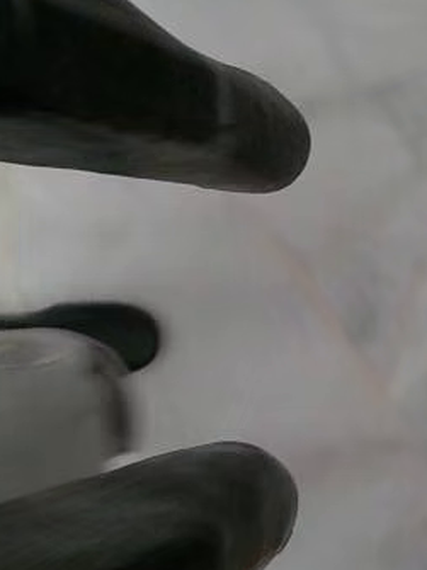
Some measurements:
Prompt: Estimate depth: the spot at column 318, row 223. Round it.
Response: 65 cm

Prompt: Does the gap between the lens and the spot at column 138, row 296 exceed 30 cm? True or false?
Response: true

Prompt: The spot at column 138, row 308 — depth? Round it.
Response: 67 cm

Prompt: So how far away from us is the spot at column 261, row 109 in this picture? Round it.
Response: 9 cm

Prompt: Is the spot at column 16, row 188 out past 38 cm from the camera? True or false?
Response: true

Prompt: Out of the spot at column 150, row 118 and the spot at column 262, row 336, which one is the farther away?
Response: the spot at column 262, row 336

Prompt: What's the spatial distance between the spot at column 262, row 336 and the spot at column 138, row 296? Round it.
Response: 12 cm

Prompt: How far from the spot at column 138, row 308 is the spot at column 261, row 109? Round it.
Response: 59 cm

